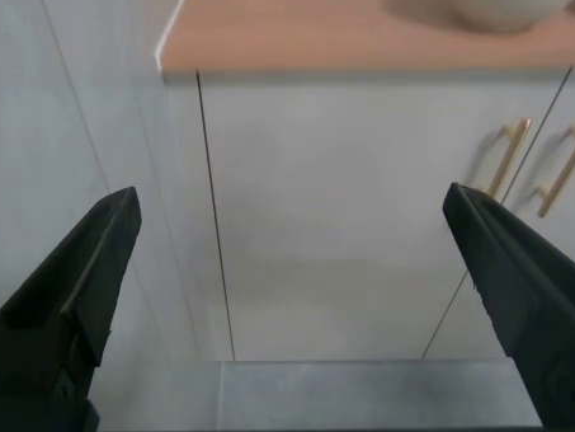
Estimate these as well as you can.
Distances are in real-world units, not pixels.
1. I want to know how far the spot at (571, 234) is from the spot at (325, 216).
31.5 centimetres
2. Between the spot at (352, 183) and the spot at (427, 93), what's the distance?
11.9 centimetres
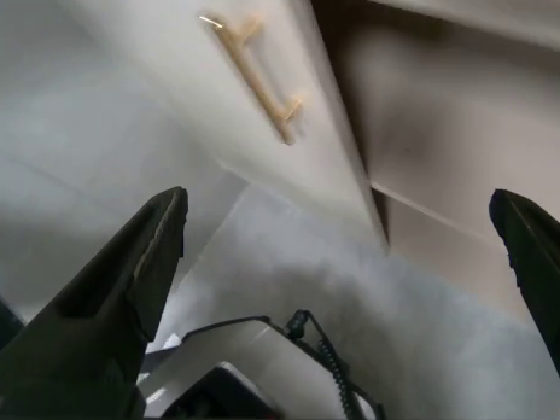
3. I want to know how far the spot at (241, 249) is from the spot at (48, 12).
61.8 centimetres
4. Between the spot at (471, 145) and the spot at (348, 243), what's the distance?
49.1 centimetres
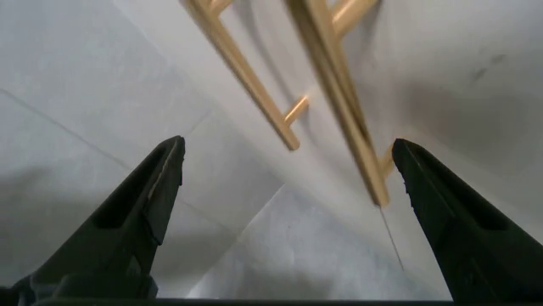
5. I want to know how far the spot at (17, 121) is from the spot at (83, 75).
12.6 centimetres
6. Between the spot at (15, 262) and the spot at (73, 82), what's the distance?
37.2 centimetres
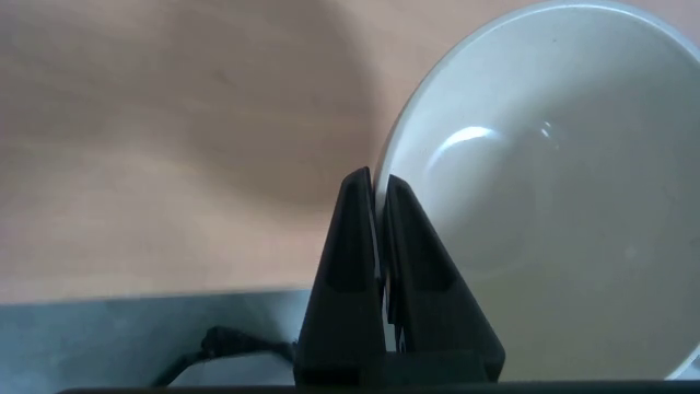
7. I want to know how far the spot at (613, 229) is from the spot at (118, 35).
24.1 centimetres
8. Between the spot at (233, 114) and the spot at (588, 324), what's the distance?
19.5 centimetres
